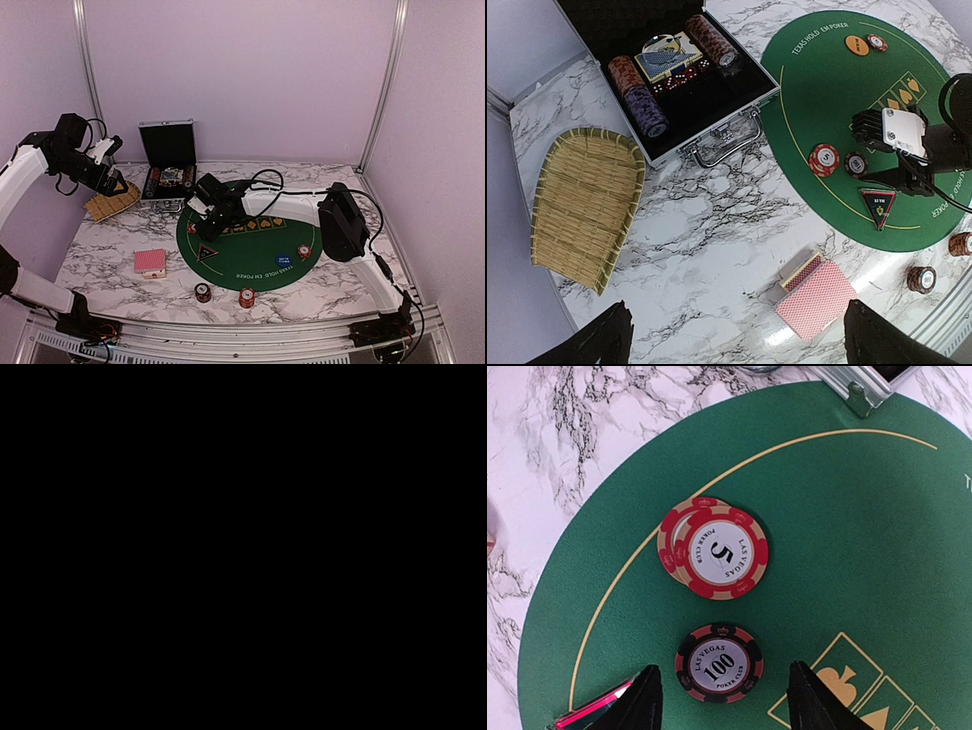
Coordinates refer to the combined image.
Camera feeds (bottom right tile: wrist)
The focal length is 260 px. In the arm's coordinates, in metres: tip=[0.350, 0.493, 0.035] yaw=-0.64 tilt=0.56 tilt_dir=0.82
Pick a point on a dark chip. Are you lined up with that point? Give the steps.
Dark chip: at (718, 662)
Where the gripper would land: (723, 665)
Gap right in the picture ≈ -0.003 m
Gap up in the picture ≈ 0.002 m
Picture right, in the arm's axes = (cos(yaw), sin(yaw)) = (cos(-0.64), sin(-0.64)) = (0.802, -0.597)
Picture up, in the arm's axes = (-sin(yaw), cos(yaw)) = (0.597, 0.802)
Move = gap right × picture right + gap up × picture up = -0.003 × (0.802, -0.597) + 0.002 × (0.597, 0.802) = (-0.001, 0.003) m
New position = tip + move = (0.350, 0.493) + (-0.001, 0.003) = (0.349, 0.496) m
Length of the move = √((-0.001)² + 0.003²) = 0.003 m
Lined up (within 0.02 m)? 0.003 < 0.02, so yes
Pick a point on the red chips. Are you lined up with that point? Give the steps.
Red chips: at (714, 554)
Where the gripper would land: (723, 665)
Gap right in the picture ≈ -0.003 m
Gap up in the picture ≈ 0.050 m
Picture right, in the arm's axes = (cos(yaw), sin(yaw)) = (cos(-0.64), sin(-0.64)) = (0.802, -0.597)
Picture up, in the arm's axes = (-sin(yaw), cos(yaw)) = (0.597, 0.802)
Move = gap right × picture right + gap up × picture up = -0.003 × (0.802, -0.597) + 0.050 × (0.597, 0.802) = (0.027, 0.042) m
New position = tip + move = (0.350, 0.493) + (0.027, 0.042) = (0.377, 0.535) m
Length of the move = √(0.027² + 0.042²) = 0.050 m
Lined up (within 0.02 m)? 0.050 ≥ 0.02, so no
